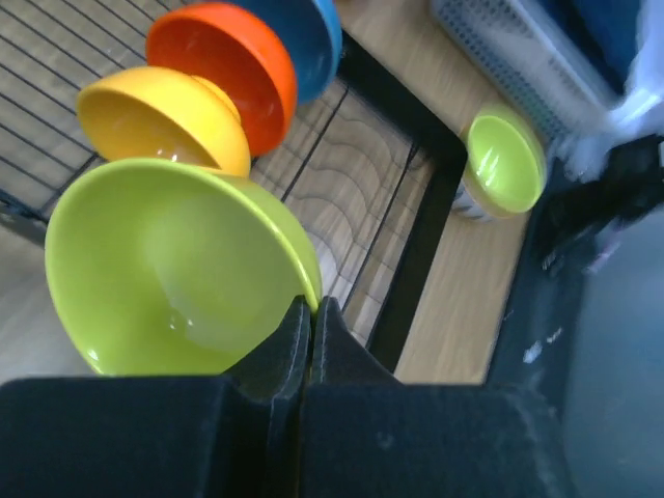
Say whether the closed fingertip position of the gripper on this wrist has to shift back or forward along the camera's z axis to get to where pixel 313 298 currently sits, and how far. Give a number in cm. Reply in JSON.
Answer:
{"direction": "back", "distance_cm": 2.0}

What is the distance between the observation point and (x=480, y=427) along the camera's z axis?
0.103 ft

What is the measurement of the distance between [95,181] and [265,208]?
0.178ft

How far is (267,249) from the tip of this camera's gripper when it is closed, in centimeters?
3.3

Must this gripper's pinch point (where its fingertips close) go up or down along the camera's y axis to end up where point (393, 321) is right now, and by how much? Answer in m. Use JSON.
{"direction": "down", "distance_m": 0.037}

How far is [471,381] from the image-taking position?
427mm

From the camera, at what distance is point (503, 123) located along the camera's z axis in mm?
449

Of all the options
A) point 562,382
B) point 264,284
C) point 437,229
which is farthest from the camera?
point 562,382

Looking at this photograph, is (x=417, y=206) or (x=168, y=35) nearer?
(x=168, y=35)

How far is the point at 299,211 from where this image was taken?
0.375 meters

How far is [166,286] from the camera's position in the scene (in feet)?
0.595

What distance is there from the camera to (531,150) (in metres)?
0.461

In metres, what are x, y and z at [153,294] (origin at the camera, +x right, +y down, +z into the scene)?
(-0.080, 0.018, 0.178)

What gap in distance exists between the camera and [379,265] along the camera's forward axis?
0.397m

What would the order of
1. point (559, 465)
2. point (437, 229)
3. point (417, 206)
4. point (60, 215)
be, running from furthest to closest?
point (417, 206), point (437, 229), point (60, 215), point (559, 465)

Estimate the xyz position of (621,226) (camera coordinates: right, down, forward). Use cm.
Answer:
(35.1, -3.3, 49.1)

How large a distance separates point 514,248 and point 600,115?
0.198m

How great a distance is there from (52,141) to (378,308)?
0.286 metres

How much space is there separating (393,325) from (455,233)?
0.182 metres

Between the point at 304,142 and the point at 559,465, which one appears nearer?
the point at 559,465

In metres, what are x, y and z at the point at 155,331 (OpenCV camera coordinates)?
(-0.079, 0.034, 0.177)

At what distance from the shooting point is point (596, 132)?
53.4 centimetres

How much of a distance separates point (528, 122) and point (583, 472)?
1.528ft

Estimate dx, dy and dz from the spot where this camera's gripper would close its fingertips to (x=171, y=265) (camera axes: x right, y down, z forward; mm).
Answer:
(-65, -14, 29)

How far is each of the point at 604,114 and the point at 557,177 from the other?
0.378 ft

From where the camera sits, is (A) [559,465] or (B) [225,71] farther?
(B) [225,71]

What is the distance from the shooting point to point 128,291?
0.170m
